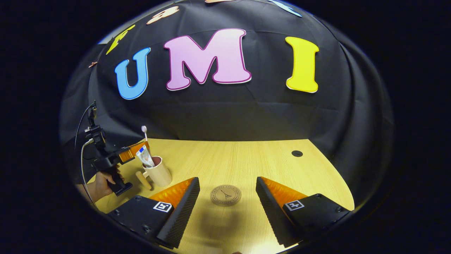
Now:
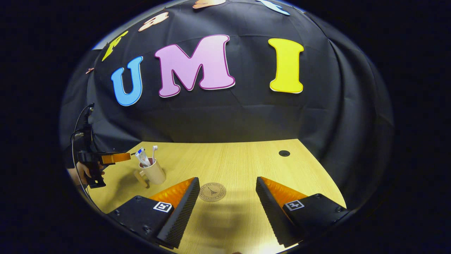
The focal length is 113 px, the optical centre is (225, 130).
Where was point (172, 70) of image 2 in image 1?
[183, 62]
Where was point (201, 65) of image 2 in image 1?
[215, 57]
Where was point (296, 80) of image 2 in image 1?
[312, 80]
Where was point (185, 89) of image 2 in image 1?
[196, 82]
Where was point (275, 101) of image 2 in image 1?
[290, 100]
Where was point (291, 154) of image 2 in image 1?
[304, 154]
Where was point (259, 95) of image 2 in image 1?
[274, 93]
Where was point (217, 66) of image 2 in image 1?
[232, 59]
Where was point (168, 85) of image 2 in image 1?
[178, 78]
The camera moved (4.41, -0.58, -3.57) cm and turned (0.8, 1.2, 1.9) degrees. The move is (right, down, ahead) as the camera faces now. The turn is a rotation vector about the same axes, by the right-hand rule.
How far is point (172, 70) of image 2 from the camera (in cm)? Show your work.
In image 1: (183, 62)
Lens distortion: too large to triangulate
Depth ≈ 40.5 cm
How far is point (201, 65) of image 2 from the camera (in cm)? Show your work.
In image 1: (215, 57)
Lens distortion: too large to triangulate
Depth ≈ 39.5 cm
